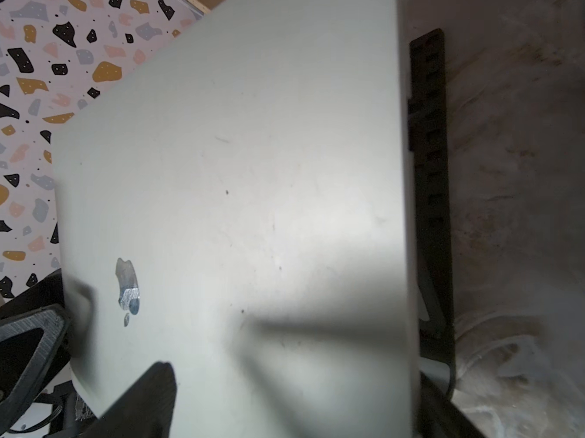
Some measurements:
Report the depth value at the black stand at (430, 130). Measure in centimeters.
23.6 cm

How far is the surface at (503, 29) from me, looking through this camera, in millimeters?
219 mm

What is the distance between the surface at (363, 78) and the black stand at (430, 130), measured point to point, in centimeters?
19.6 cm

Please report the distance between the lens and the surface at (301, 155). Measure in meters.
0.082 m

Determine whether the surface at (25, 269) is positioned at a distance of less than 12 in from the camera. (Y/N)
N

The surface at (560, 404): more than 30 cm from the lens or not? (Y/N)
N

